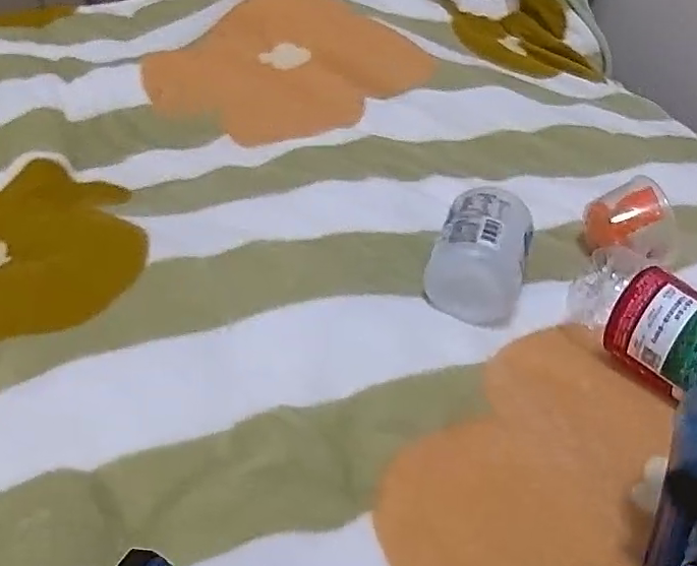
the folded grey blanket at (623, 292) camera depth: folded grey blanket not found
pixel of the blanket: (118, 416)
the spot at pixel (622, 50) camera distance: 116.2 cm
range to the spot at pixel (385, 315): 41.0 cm
